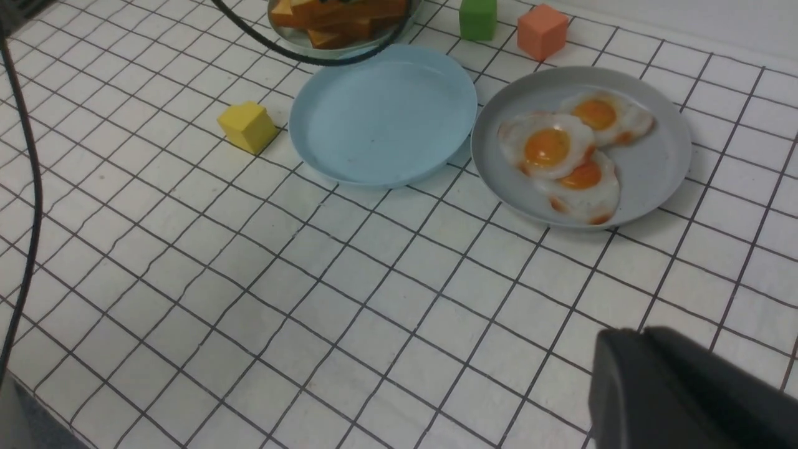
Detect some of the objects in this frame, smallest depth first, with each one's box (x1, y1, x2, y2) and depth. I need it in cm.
fried egg: [533, 152, 620, 224], 47.9 cm
gray bread plate: [471, 67, 692, 229], 49.2 cm
fried egg: [498, 112, 595, 179], 50.1 cm
fried egg: [560, 91, 655, 147], 51.7 cm
yellow block: [218, 101, 279, 155], 54.4 cm
orange block: [517, 4, 569, 61], 55.9 cm
light blue plate: [289, 44, 477, 188], 56.5 cm
orange block: [307, 30, 357, 49], 61.8 cm

